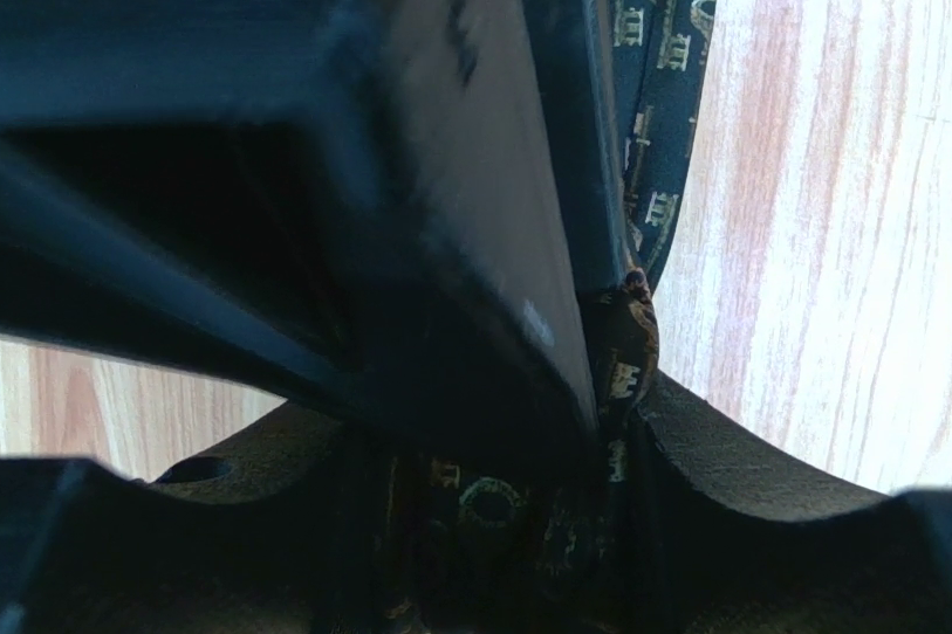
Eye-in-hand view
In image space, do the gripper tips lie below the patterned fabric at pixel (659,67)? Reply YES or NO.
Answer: YES
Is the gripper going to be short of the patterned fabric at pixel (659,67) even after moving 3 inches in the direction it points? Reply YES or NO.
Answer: NO
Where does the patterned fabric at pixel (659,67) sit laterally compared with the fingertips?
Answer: right by 1.1 inches
